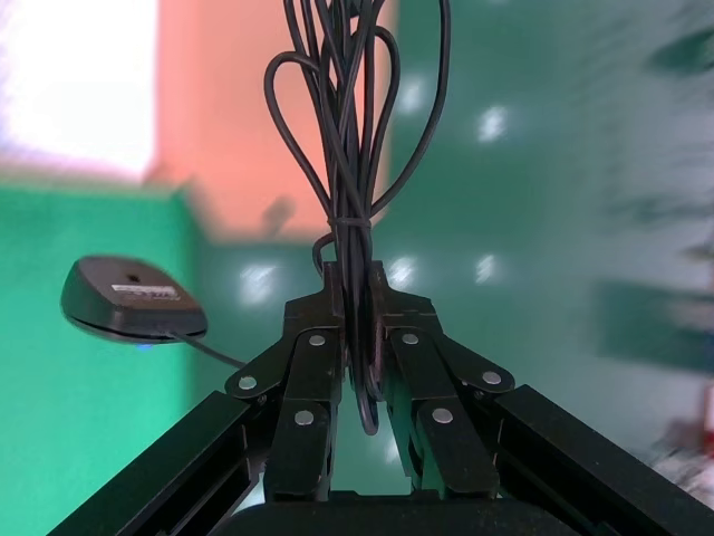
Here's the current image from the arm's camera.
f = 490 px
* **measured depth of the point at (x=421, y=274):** 73.3 cm
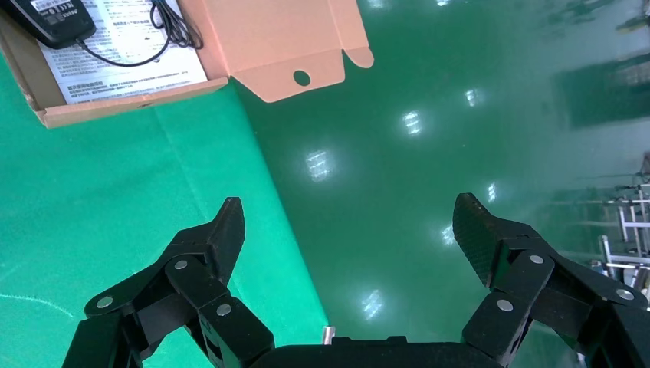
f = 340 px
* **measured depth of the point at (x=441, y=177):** 71.7 cm
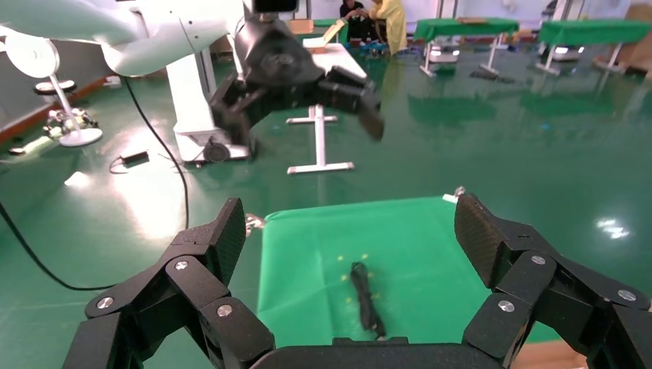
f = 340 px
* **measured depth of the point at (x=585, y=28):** 242.8 cm
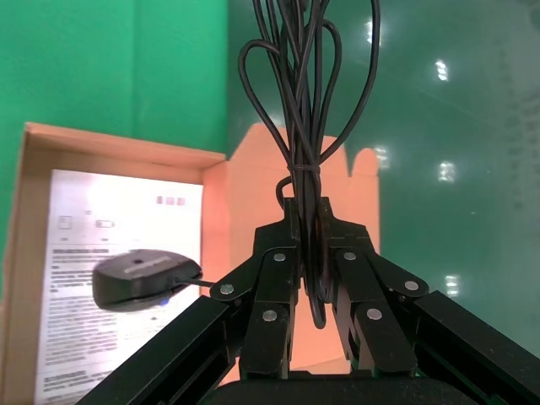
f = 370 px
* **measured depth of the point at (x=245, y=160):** 39.9 cm
